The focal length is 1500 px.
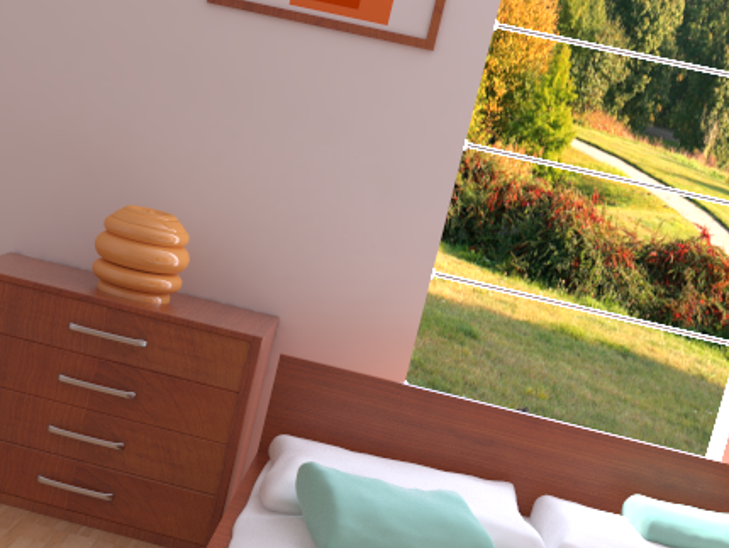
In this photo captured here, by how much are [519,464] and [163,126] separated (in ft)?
4.49

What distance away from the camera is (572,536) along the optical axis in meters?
3.58

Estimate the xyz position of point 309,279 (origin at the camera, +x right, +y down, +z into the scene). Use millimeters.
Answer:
(-158, 15, 4306)

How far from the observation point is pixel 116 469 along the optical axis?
3973 mm

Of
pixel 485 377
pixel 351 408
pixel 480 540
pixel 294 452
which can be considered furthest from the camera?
pixel 485 377

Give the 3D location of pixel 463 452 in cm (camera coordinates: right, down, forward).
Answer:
(26, 48, 408)

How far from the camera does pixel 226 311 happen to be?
4.20 metres

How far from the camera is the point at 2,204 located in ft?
14.2

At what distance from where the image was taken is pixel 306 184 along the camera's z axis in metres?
4.28

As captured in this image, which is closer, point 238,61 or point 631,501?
point 631,501

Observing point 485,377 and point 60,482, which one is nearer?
point 60,482

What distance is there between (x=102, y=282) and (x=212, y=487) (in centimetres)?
63

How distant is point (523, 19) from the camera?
6241 millimetres

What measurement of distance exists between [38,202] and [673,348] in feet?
10.0

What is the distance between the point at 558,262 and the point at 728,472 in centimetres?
238

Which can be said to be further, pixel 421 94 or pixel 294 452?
pixel 421 94

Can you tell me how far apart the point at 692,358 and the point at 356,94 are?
2646 millimetres

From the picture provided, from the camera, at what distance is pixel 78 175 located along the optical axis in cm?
431

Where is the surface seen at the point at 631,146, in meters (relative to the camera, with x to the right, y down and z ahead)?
(1.07, -0.51, 6.30)

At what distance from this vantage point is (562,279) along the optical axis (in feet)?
20.9

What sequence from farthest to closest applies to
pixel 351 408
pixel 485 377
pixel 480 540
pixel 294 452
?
1. pixel 485 377
2. pixel 351 408
3. pixel 294 452
4. pixel 480 540

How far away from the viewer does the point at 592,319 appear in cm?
638

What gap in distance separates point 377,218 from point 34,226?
99 centimetres
